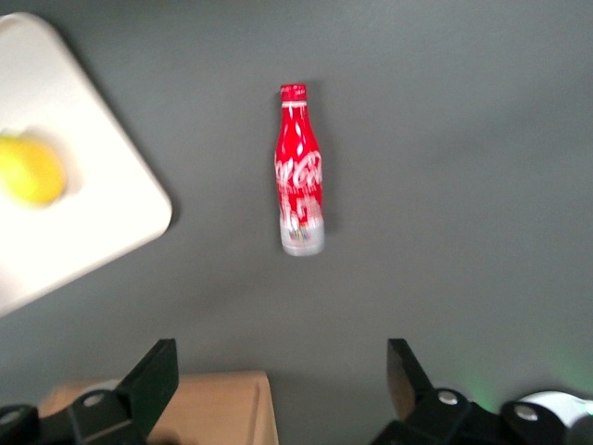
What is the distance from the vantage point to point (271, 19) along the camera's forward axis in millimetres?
364

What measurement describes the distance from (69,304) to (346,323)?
0.381 meters

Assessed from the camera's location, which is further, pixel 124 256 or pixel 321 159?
pixel 124 256

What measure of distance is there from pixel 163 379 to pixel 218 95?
13.02 inches

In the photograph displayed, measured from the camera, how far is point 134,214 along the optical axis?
17.09 inches

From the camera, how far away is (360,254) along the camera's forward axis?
0.470m

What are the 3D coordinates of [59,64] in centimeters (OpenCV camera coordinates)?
(-25.2, -16.6, 37.0)

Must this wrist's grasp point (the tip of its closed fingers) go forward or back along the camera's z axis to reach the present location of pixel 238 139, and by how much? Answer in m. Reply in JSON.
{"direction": "forward", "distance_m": 0.253}

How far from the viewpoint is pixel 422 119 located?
40.8cm

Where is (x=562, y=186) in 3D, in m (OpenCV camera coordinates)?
(0.331, -0.046, 0.446)

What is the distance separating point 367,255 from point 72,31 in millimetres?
414

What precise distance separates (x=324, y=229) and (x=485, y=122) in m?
0.227

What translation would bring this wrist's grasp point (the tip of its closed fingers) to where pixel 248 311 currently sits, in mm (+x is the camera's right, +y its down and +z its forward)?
(-62, 69, 340)

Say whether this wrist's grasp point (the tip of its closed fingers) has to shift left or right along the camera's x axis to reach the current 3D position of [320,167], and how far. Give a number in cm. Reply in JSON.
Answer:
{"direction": "right", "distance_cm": 3.1}

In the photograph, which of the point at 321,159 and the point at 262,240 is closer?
the point at 321,159

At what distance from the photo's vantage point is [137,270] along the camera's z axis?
0.463 m

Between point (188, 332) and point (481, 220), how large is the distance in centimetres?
42.5

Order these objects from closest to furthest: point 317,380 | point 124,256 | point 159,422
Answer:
point 124,256, point 159,422, point 317,380

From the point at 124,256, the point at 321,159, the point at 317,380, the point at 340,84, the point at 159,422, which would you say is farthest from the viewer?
the point at 317,380

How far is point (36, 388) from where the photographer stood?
53.0 centimetres

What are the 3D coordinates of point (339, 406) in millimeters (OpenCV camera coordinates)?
(63, 295, 571)

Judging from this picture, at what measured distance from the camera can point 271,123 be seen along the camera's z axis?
1.325ft

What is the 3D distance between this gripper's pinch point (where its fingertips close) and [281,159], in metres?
0.255

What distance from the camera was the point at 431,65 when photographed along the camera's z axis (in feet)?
1.269

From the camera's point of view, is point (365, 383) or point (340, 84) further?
point (365, 383)

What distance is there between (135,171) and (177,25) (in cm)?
16.5

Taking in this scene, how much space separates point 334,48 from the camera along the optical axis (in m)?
0.377
